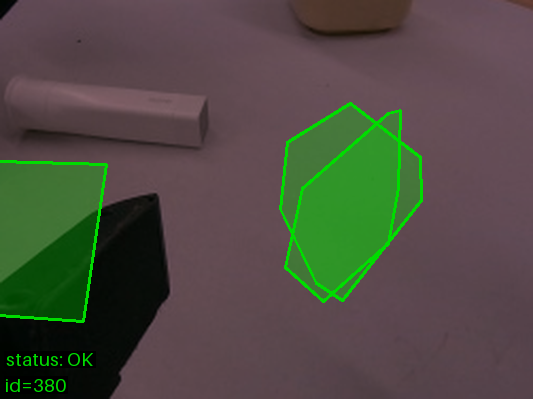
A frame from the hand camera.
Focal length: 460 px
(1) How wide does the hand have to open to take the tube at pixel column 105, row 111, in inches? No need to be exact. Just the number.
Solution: 1
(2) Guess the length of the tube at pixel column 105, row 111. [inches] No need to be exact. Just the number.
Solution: 4
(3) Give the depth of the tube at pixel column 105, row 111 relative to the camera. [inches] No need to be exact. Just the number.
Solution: 8
